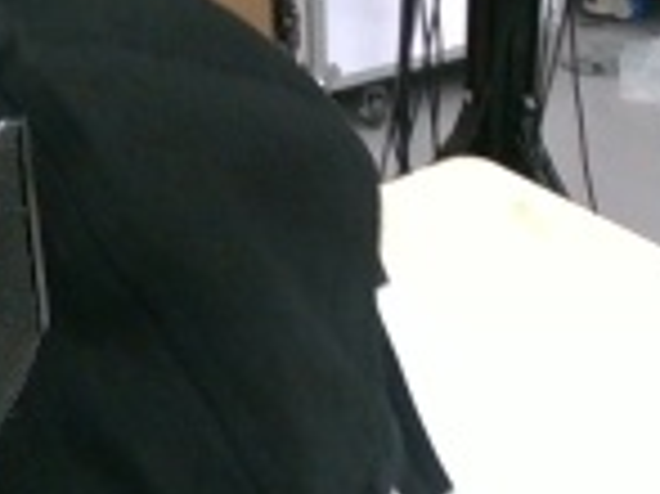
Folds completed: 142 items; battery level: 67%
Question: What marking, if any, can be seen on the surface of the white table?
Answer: There is a faint yellowish smudge near the far part of the surface.

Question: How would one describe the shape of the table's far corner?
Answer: Rounded

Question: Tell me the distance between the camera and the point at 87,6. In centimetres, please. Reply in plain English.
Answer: The estimated depth of the point at 87,6 from the camera is 18.2 cm.

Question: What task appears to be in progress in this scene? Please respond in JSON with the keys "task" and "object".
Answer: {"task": "handling or holding up a piece of fabric", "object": "dark cloth"}

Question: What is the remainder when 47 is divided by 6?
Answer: 5

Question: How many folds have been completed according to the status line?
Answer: 142 items

